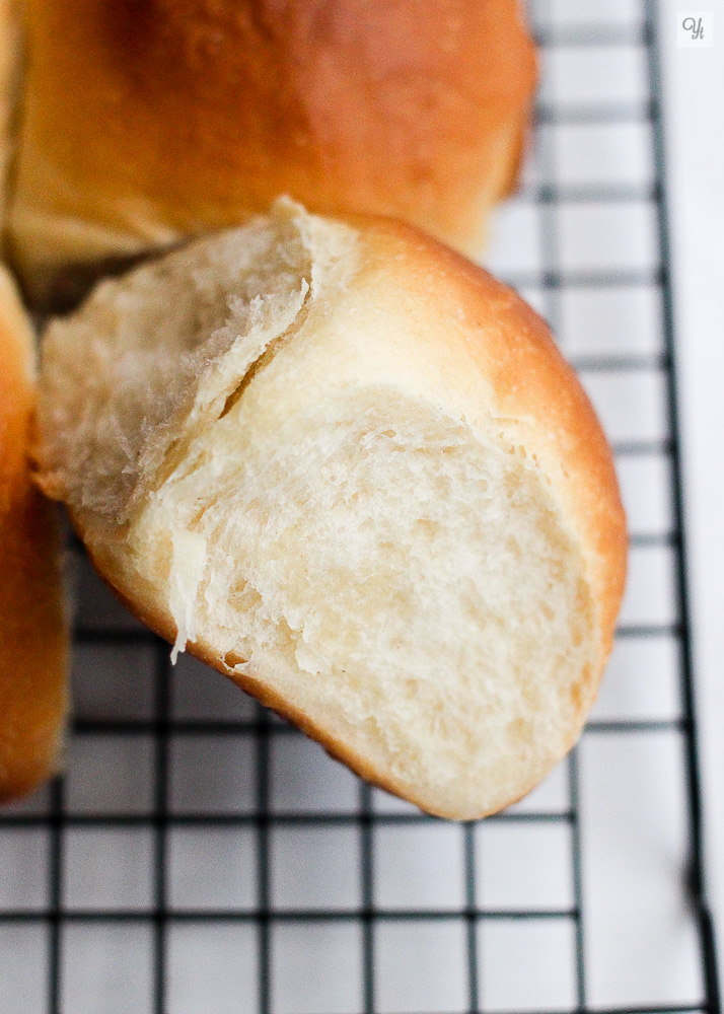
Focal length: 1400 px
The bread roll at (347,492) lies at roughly 16.5 centimetres from the camera.
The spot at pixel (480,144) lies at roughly 19.6 centimetres from the camera.
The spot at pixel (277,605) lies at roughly 16.7 centimetres from the camera.
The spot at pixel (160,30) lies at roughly 18.3 centimetres from the camera.
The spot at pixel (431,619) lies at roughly 17.3 centimetres from the camera.
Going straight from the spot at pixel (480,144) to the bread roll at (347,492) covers 6.1 centimetres.
